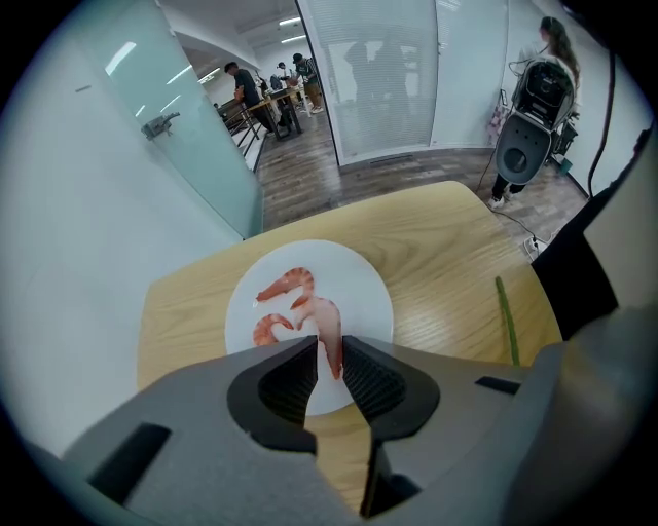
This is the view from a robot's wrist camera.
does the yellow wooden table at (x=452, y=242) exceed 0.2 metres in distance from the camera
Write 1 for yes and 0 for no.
0

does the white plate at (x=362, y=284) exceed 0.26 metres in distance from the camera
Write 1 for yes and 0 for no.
0

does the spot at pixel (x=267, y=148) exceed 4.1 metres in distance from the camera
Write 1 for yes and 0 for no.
0

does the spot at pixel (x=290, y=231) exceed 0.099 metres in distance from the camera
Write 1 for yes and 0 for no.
1

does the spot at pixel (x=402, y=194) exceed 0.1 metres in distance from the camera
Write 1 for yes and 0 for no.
1

